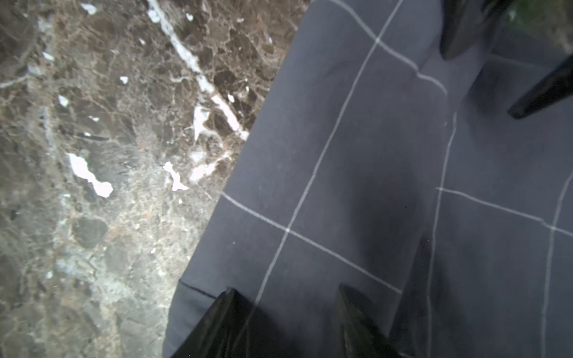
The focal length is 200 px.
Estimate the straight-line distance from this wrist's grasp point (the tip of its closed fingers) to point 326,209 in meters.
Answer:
0.04

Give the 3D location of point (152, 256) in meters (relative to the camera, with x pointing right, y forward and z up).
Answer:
(-0.073, 0.112, -0.038)

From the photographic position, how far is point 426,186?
105mm

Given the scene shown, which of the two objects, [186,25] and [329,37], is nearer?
[329,37]

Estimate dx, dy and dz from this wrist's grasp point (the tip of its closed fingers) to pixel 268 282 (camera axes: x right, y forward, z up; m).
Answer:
(-0.008, -0.003, 0.008)

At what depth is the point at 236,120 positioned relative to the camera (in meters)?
0.12

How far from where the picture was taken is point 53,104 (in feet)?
0.38

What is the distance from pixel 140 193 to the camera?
0.11 meters

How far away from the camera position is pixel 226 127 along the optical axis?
122mm

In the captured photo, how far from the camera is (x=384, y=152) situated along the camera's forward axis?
101 mm

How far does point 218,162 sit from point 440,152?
0.408ft

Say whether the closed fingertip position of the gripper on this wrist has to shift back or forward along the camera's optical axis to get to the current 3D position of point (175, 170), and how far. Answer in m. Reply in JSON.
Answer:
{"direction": "forward", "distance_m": 0.022}

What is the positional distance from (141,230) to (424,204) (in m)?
0.15

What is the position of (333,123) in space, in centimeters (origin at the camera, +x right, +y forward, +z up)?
(2.4, 9.7, 2.7)

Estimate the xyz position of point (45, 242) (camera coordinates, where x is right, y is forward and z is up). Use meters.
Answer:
(-0.129, 0.108, -0.030)

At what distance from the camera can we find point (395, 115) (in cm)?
10.2

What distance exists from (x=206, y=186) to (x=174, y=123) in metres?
0.04

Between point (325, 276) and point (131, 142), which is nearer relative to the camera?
point (325, 276)

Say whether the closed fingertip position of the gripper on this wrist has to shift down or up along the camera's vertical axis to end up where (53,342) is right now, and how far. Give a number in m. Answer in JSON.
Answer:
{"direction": "down", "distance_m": 0.027}

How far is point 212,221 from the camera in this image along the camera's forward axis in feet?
0.32

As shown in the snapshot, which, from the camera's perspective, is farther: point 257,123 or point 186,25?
point 186,25

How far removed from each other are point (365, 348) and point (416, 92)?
11.0 centimetres

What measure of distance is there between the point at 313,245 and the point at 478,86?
5.22 inches

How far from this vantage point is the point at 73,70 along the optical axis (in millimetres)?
117

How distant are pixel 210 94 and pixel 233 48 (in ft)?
0.11
